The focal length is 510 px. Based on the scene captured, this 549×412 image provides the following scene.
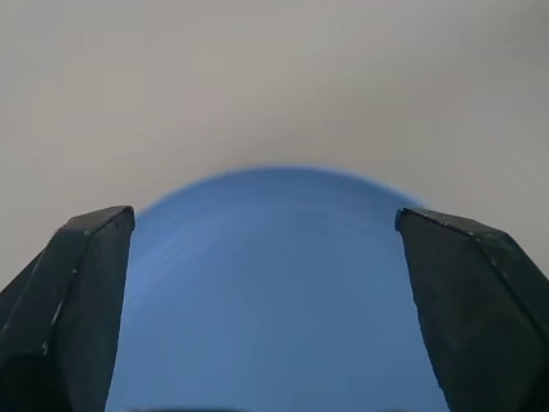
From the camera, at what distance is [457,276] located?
0.273 ft

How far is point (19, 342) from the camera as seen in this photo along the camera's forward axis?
5.9 cm

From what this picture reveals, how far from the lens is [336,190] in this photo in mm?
232

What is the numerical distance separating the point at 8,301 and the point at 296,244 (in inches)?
6.68

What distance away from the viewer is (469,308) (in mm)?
80

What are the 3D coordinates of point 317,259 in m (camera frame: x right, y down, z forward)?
(0.018, 0.023, 0.224)

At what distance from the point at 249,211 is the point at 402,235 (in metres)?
0.131

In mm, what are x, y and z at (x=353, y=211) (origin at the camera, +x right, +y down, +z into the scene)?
(35, 2, 229)

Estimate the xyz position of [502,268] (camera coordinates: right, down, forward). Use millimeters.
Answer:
(32, 9, 74)

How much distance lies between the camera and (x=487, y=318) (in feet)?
0.247

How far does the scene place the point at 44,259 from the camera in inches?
2.76

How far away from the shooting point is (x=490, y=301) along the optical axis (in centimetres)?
7.4

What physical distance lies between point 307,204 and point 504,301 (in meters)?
0.163

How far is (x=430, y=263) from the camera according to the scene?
94 millimetres

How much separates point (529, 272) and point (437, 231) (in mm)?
20

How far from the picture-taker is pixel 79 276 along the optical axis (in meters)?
0.068
